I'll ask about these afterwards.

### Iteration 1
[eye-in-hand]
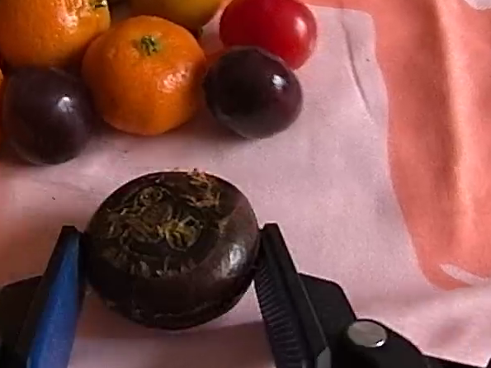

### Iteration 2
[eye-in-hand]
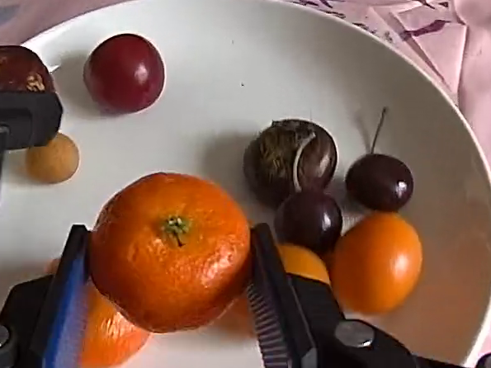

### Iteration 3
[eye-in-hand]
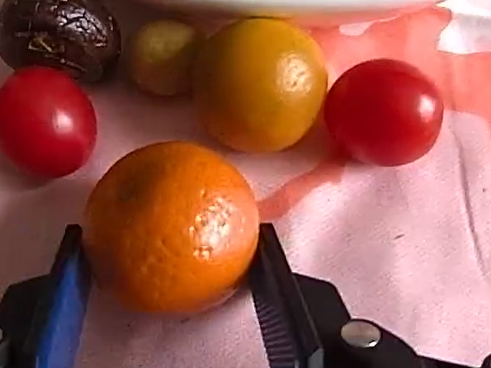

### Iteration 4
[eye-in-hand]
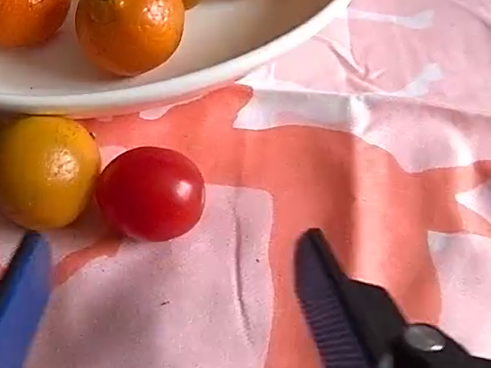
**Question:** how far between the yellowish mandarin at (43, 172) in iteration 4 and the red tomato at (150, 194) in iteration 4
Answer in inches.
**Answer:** about 1.3 in

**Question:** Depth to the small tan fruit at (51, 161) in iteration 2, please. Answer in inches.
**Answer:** about 8.8 in

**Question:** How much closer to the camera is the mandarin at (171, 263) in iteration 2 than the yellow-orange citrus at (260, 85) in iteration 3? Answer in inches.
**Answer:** 0.9 in

